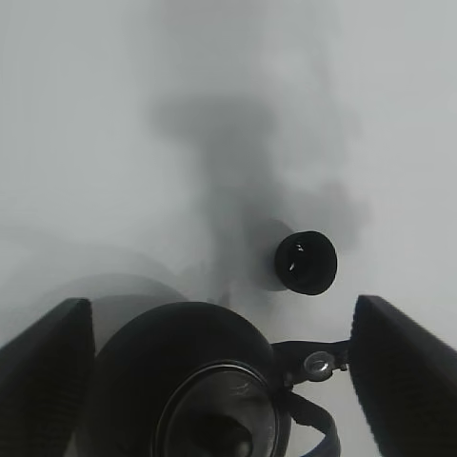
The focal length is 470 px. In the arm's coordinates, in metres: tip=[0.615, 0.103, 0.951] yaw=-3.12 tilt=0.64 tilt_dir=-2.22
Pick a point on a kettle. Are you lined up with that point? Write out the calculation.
Kettle: at (202, 380)
Spot straight below the gripper: (73, 288)
Gap right in the image ≈ 0.056 m
Gap up in the image ≈ -0.045 m
Image right, in the arm's axes = (cos(yaw), sin(yaw)) = (cos(-3.12), sin(-3.12)) = (-1.000, -0.022)
Image up, in the arm's axes = (-sin(yaw), cos(yaw)) = (0.022, -1.000)
Move = gap right · image right + gap up · image up = 0.056 · (-1.000, -0.022) + (-0.045) · (0.022, -1.000) = (-0.057, 0.044) m
New position = tip + move = (0.615, 0.103) + (-0.057, 0.044) = (0.558, 0.147) m
Length of the move = √((-0.057)² + 0.044²) = 0.072 m
Lined up (within 0.02 m)? 0.072 ≥ 0.02, so no
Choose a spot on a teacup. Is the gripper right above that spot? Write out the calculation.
Teacup: at (306, 263)
Spot straight below the gripper: (73, 288)
Gap right in the image ≈ 0.182 m
Gap up in the image ≈ 0.020 m
Image right, in the arm's axes = (cos(yaw), sin(yaw)) = (cos(-3.12), sin(-3.12)) = (-1.000, -0.022)
Image up, in the arm's axes = (-sin(yaw), cos(yaw)) = (0.022, -1.000)
Move = gap right · image right + gap up · image up = 0.182 · (-1.000, -0.022) + 0.020 · (0.022, -1.000) = (-0.182, -0.024) m
New position = tip + move = (0.615, 0.103) + (-0.182, -0.024) = (0.433, 0.079) m
Length of the move = √((-0.182)² + (-0.024)²) = 0.184 m
Lined up (within 0.02 m)? 0.184 ≥ 0.02, so no
